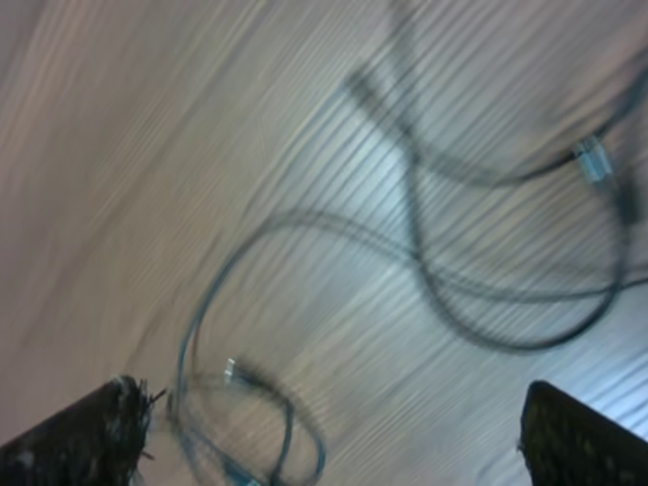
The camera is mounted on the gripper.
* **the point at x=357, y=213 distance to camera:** 33.7 cm
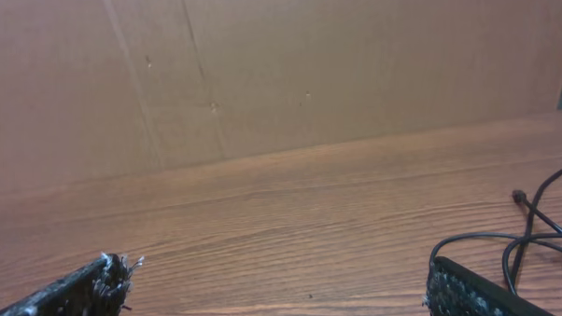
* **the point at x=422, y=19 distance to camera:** 52.8 cm
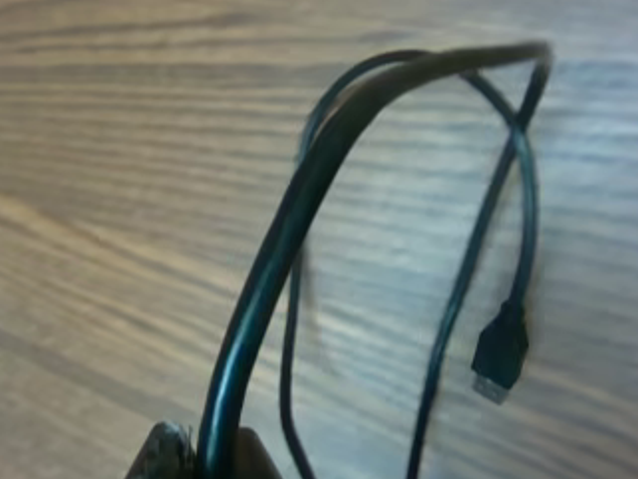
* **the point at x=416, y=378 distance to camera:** 27.8 cm
